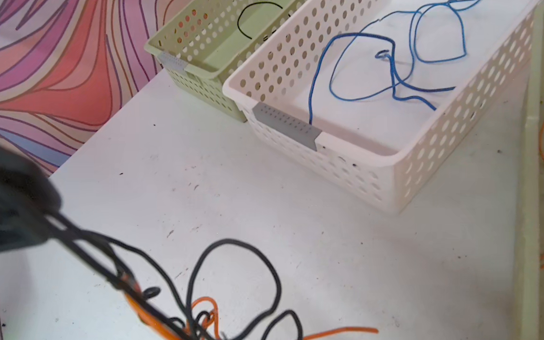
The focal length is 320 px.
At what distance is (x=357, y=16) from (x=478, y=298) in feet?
1.137

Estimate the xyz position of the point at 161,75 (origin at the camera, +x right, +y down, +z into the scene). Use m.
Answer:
(-0.214, -0.166, 0.614)

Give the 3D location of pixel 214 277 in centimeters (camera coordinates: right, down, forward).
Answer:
(-5.9, 10.2, 30.9)

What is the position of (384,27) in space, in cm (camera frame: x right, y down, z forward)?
(14.0, -16.8, 44.3)

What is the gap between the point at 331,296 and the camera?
26.2 cm

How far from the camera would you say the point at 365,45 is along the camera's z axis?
436 mm

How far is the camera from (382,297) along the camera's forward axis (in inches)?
9.83

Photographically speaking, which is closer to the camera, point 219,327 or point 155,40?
point 219,327

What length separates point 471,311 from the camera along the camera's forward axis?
0.746 feet

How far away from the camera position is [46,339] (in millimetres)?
333

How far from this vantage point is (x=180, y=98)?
53.8 centimetres

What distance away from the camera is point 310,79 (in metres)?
0.432

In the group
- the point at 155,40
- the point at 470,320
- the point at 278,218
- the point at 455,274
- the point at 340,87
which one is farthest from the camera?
the point at 155,40

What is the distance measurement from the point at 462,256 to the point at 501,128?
125 mm

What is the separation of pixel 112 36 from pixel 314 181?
0.502 meters

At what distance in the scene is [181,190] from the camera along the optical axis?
0.403 m

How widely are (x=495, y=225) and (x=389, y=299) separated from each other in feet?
0.316

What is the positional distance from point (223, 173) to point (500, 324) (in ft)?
0.952

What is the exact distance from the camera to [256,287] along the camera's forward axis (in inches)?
11.35

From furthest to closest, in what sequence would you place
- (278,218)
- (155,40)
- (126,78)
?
1. (126,78)
2. (155,40)
3. (278,218)

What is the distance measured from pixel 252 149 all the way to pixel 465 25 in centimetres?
26.8

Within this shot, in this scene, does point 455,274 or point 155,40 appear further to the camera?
point 155,40

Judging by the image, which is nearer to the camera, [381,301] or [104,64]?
[381,301]
